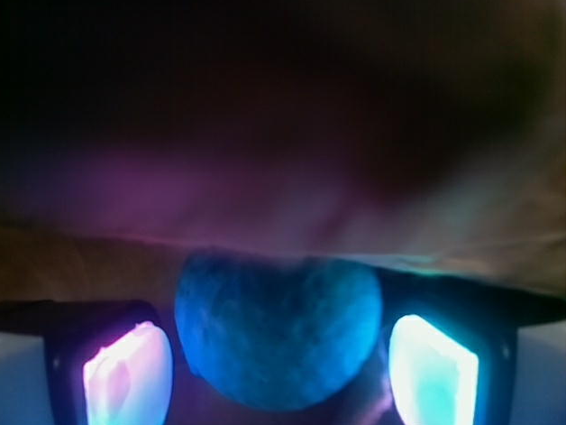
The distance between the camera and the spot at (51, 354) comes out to 3.8 centimetres.
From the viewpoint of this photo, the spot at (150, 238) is 7.0 centimetres away.
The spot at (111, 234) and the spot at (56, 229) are 1.3 centimetres apart.
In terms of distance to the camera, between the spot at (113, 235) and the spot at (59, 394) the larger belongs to the spot at (113, 235).
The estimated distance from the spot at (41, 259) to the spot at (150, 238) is 2.6 centimetres.
